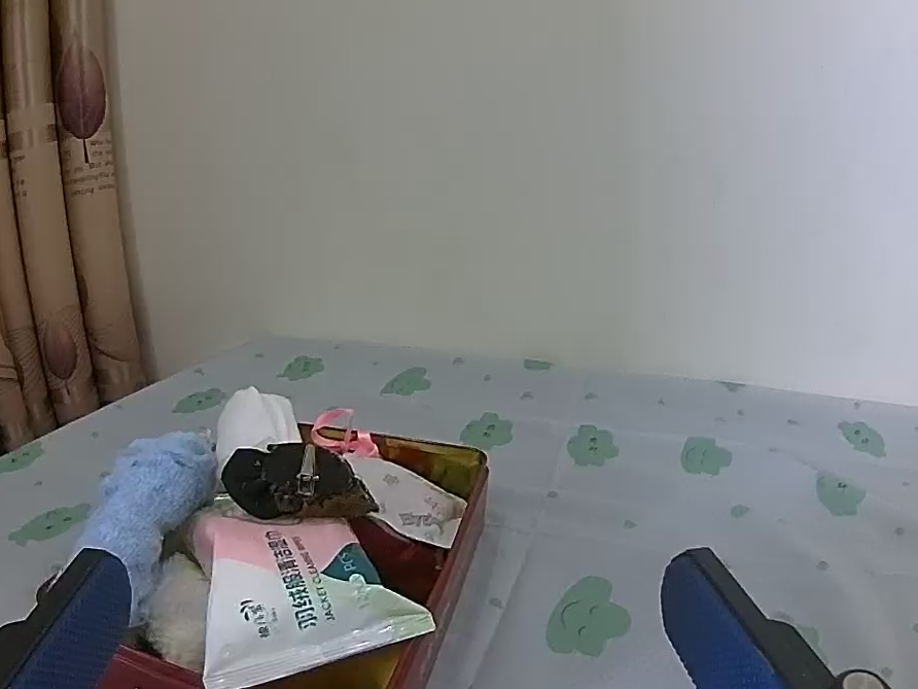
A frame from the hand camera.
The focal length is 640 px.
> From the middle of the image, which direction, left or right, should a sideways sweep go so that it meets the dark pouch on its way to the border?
left
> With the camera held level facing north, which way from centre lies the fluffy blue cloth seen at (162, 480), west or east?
west
